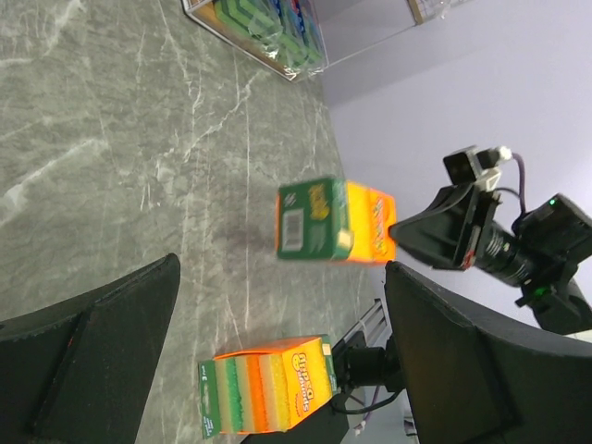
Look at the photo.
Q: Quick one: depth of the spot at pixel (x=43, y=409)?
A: 71 mm.
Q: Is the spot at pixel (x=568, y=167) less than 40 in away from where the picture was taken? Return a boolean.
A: True
